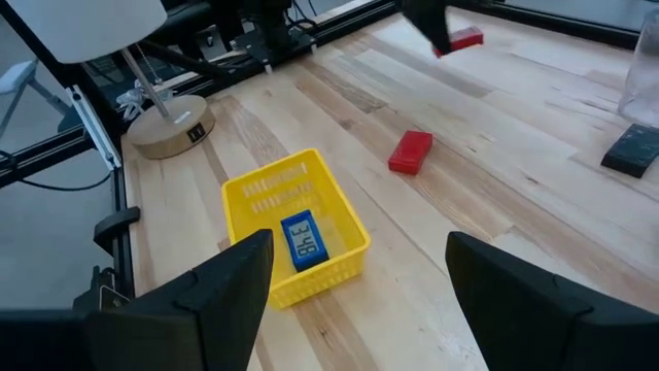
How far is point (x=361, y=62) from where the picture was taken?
~24.7 inches
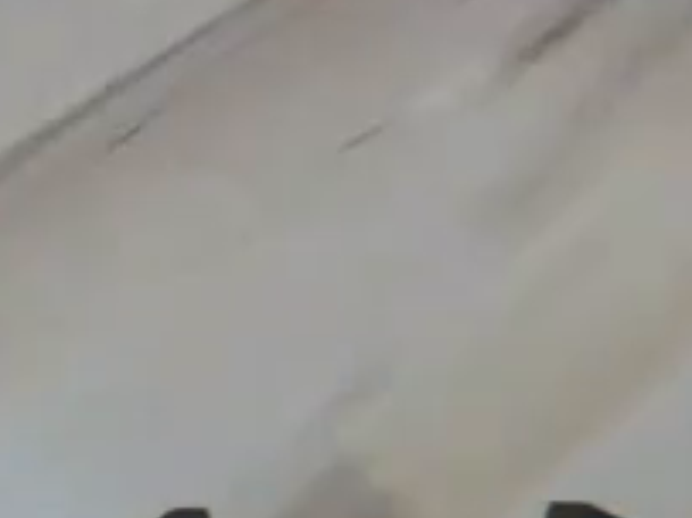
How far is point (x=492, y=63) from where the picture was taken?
~11.6 inches
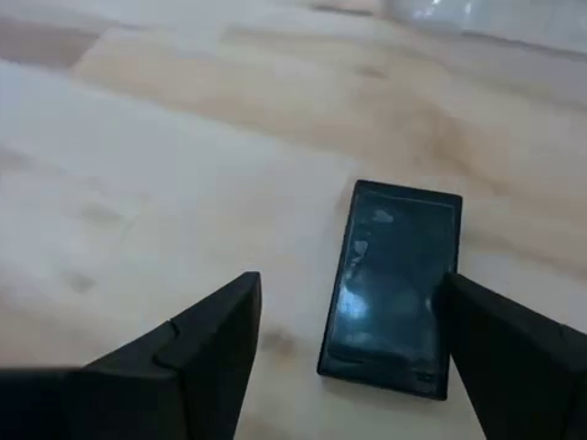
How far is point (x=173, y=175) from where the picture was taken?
~6.2 inches
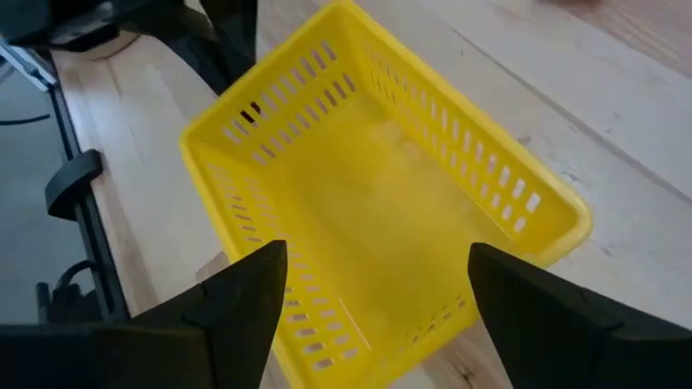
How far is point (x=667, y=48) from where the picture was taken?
~6.6 inches
